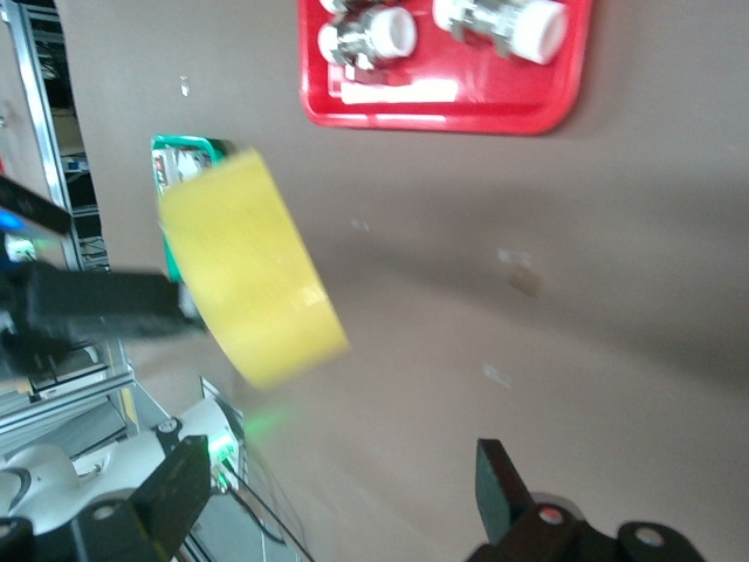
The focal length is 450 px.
required gripper move to reach the red tray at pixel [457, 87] (inches) ... right: 3.5, then up: 8.3, then forward: 11.2
